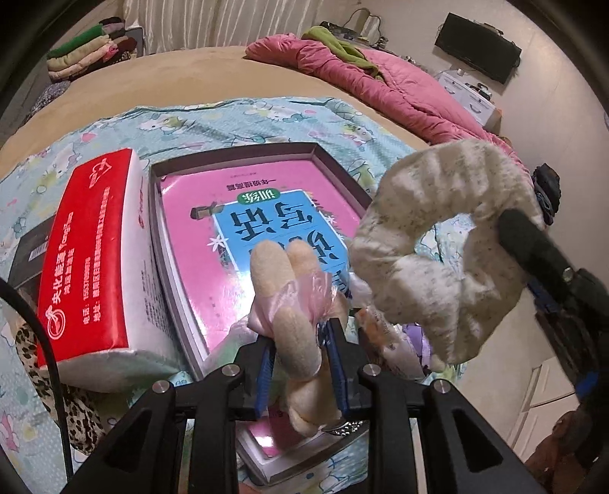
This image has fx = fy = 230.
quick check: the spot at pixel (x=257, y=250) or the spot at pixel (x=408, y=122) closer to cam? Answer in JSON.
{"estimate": "spot at pixel (x=257, y=250)"}
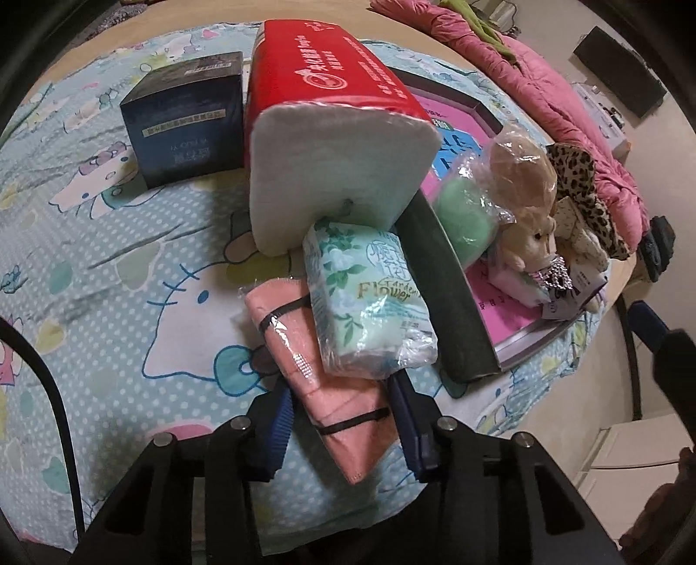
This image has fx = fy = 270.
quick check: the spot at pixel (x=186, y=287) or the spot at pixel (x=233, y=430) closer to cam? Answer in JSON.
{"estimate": "spot at pixel (x=233, y=430)"}
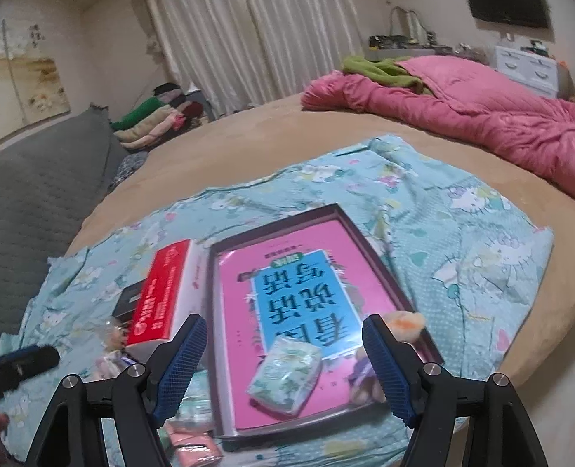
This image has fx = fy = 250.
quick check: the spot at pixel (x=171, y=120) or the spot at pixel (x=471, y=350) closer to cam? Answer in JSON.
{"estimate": "spot at pixel (x=471, y=350)"}
